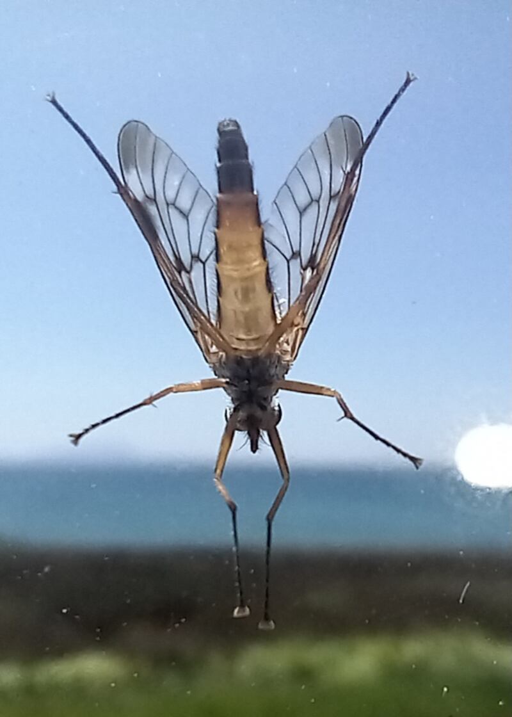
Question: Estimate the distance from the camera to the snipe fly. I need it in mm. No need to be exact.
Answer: 41 millimetres

